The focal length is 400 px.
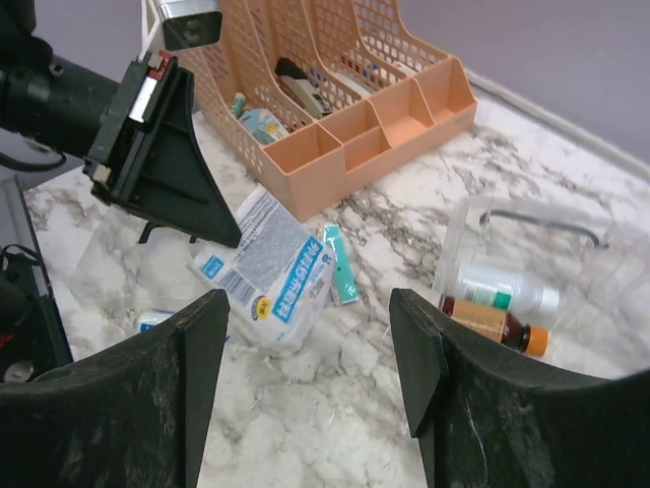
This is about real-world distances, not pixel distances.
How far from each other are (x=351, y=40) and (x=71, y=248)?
0.54m

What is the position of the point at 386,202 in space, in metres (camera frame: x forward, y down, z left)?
(0.540, -0.058, -0.080)

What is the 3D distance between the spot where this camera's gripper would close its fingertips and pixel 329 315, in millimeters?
302

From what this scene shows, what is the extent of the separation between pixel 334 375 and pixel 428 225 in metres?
0.23

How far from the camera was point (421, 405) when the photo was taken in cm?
10.5

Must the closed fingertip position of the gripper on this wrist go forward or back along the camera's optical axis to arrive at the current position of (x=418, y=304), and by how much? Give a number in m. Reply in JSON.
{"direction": "back", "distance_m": 0.029}

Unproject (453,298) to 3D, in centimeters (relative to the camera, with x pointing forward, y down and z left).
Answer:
(39.5, 5.2, -12.5)

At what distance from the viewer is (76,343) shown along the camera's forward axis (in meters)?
0.45

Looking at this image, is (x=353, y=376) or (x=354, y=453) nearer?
(x=354, y=453)

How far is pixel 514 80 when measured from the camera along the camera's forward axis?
0.65m

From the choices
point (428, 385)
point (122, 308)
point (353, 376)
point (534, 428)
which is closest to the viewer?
point (534, 428)

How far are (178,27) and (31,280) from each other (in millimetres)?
420

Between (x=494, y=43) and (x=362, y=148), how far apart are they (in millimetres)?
316

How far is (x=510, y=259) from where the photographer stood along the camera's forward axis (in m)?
0.47

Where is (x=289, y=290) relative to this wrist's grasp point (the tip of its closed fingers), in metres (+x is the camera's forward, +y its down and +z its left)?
(0.162, 0.016, 0.022)

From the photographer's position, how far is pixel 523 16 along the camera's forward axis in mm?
585

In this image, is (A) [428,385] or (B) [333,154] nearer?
(A) [428,385]

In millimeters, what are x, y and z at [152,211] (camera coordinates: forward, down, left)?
(257, -22, 112)

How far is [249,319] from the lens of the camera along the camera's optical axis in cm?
29.1

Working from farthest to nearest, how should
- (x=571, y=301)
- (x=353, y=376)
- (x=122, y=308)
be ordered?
(x=122, y=308)
(x=571, y=301)
(x=353, y=376)

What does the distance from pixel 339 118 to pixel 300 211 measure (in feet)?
0.45

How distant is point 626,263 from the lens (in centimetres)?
44.9

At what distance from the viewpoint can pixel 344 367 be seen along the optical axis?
1.339 ft

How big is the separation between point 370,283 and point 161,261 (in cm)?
26.9

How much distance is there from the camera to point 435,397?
93mm

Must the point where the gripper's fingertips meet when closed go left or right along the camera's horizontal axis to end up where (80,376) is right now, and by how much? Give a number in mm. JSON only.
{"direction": "left", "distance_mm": 37}

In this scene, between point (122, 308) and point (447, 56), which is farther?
point (447, 56)
